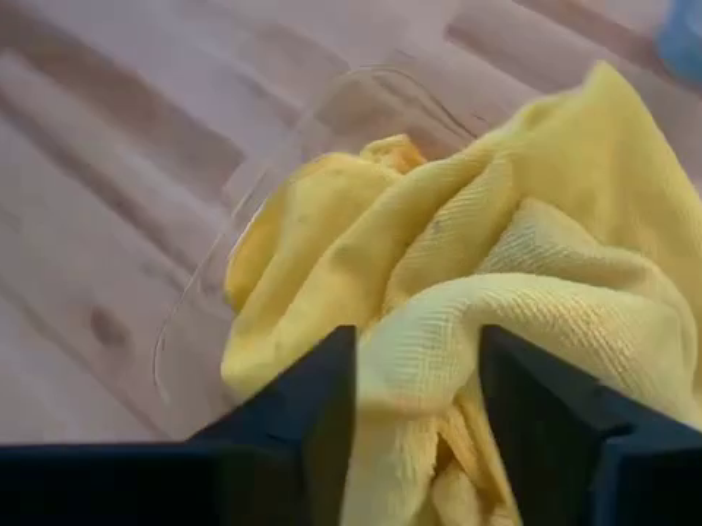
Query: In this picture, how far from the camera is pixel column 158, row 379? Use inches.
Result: roughly 12.5 in
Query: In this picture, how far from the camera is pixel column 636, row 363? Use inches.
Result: roughly 5.1 in
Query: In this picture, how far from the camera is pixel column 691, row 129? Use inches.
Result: roughly 10.2 in
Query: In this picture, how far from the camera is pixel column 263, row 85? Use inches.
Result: roughly 13.0 in
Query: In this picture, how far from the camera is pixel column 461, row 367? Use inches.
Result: roughly 5.3 in
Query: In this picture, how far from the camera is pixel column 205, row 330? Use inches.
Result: roughly 12.4 in
